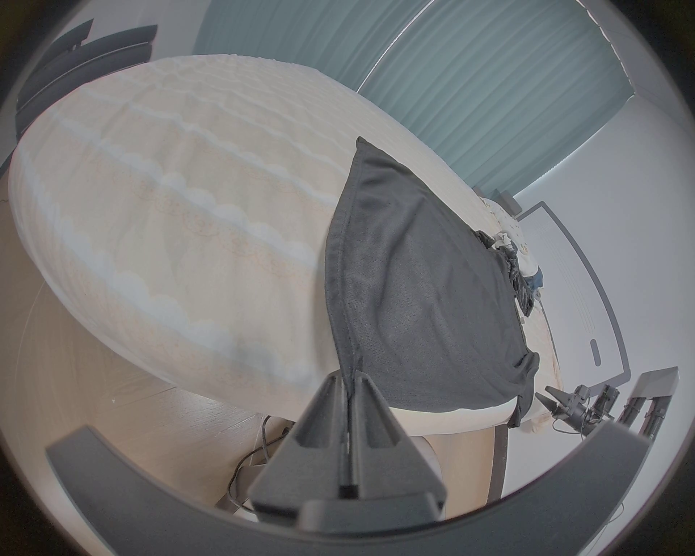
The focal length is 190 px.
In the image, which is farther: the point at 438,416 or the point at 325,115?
the point at 325,115

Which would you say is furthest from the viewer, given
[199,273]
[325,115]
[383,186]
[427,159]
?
[427,159]

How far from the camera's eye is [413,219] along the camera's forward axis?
0.253 m

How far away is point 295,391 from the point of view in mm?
101

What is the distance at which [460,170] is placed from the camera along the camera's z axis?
1.405m

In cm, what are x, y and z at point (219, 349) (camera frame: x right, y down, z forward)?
(-6.7, 3.8, 8.4)

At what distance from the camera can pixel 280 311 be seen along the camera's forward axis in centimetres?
10.8

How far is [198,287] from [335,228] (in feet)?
0.372

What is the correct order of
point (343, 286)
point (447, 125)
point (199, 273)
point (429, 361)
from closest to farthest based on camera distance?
point (199, 273) < point (343, 286) < point (429, 361) < point (447, 125)

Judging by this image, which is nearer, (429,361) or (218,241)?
(218,241)

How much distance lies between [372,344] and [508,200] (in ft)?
6.897

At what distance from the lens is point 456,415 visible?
0.166 metres

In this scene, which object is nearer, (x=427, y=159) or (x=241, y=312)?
(x=241, y=312)

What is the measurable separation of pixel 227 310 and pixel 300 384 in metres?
0.060

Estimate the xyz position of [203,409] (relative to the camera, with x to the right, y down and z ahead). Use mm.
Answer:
(-338, 311, 318)

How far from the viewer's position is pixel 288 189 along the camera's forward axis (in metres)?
0.160

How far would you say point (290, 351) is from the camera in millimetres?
101

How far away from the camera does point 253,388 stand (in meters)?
0.092

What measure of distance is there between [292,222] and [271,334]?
0.290 ft

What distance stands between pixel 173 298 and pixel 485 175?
213.8 cm

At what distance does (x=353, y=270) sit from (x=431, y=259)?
5.19 inches

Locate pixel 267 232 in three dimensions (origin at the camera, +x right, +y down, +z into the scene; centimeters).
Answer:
(-5.8, -3.3, 12.8)

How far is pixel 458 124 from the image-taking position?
109.4 cm
